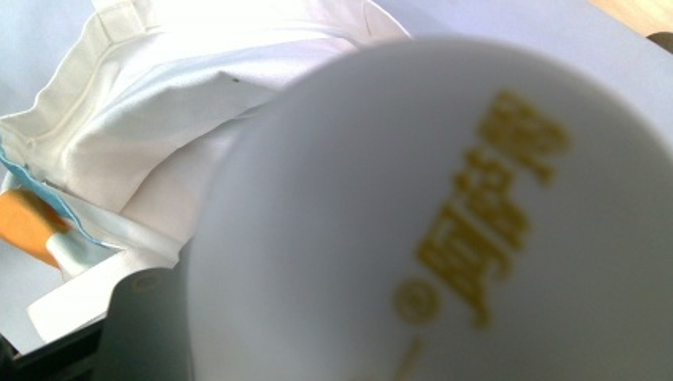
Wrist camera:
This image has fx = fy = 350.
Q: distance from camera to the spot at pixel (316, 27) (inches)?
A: 10
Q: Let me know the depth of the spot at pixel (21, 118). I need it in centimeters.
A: 20
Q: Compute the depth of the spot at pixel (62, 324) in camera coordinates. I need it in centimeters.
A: 18
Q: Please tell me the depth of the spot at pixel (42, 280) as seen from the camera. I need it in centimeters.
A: 28
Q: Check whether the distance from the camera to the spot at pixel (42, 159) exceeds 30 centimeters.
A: no
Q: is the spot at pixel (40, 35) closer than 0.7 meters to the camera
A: yes
